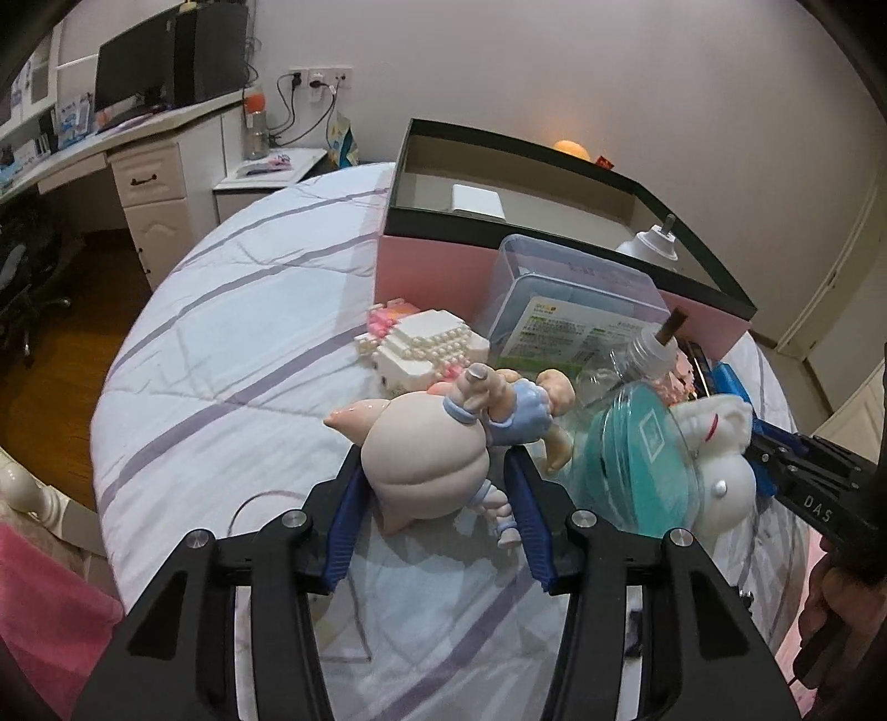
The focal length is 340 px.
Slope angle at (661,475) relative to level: 14°
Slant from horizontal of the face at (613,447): 34°
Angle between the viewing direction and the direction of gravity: 42°
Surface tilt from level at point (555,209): 2°
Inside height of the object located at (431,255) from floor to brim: 5.2 centimeters
